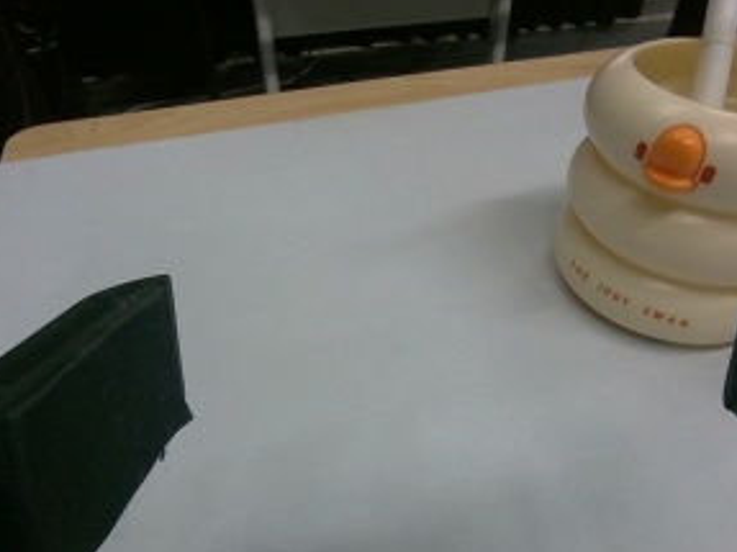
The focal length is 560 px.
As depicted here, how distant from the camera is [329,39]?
6.708 ft

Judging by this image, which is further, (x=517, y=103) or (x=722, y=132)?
(x=517, y=103)

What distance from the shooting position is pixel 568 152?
0.351m

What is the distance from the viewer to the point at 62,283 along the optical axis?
10.51 inches

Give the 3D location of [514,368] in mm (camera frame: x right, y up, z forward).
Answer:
(59, -37, 221)

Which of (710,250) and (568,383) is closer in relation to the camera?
(710,250)

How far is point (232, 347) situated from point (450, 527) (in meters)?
0.113

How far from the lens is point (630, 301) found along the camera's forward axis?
0.711 ft

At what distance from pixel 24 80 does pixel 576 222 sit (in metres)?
1.318

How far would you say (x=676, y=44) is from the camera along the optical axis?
22.6cm

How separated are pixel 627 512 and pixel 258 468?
0.405ft

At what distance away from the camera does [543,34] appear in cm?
229.9

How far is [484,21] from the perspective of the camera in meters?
1.849

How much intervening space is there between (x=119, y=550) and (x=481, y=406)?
128 millimetres

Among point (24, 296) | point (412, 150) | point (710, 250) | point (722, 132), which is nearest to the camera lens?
point (722, 132)

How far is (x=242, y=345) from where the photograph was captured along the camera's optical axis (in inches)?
9.26

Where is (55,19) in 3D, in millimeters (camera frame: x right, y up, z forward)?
(-913, 751, 1682)

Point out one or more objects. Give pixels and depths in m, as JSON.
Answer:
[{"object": "white pen", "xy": [717, 34], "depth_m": 0.210}]
